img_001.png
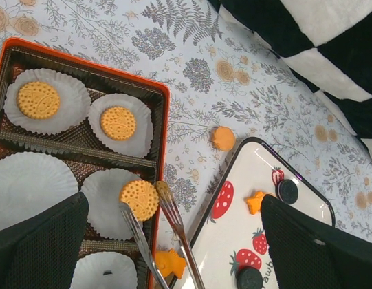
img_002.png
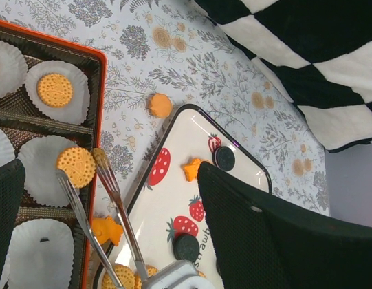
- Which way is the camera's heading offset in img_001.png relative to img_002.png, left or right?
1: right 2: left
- 2
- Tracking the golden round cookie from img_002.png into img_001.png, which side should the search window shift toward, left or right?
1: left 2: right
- 2
